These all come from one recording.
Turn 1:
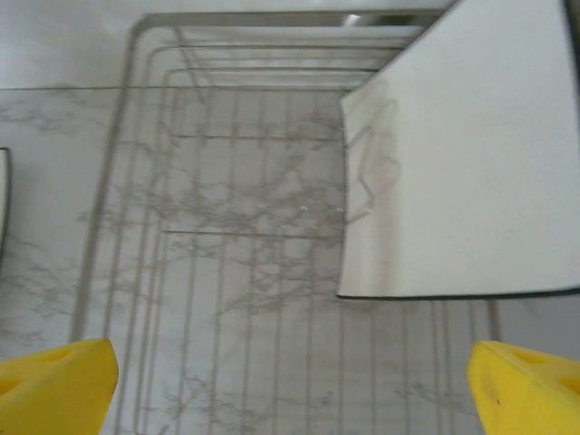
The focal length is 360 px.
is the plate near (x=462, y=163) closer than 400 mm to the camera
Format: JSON {"value": true}
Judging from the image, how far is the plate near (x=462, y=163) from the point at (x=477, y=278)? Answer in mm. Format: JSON {"value_mm": 79}
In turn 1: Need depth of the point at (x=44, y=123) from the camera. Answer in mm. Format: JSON {"value_mm": 436}
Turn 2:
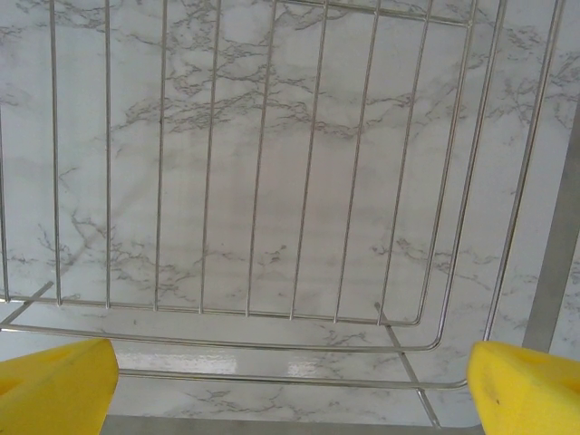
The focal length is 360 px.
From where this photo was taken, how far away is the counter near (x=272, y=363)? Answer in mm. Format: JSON {"value_mm": 272}
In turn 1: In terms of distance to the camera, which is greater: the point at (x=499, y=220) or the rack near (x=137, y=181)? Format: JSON {"value": "rack near (x=137, y=181)"}
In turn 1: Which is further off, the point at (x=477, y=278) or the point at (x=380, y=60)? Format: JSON {"value": "point at (x=380, y=60)"}
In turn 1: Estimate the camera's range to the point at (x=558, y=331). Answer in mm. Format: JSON {"value_mm": 354}
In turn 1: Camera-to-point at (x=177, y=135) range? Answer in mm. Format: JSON {"value_mm": 424}
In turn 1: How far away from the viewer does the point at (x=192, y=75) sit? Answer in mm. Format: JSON {"value_mm": 403}
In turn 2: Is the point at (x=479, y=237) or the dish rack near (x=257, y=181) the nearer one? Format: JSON {"value": "dish rack near (x=257, y=181)"}
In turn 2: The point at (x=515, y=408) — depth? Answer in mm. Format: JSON {"value_mm": 76}
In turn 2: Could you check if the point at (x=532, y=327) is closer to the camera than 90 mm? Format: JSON {"value": false}
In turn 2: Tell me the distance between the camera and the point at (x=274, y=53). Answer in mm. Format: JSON {"value_mm": 231}
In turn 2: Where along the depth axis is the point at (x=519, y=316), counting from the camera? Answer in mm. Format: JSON {"value_mm": 278}
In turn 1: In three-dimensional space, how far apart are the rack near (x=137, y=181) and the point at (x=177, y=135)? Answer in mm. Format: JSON {"value_mm": 72}
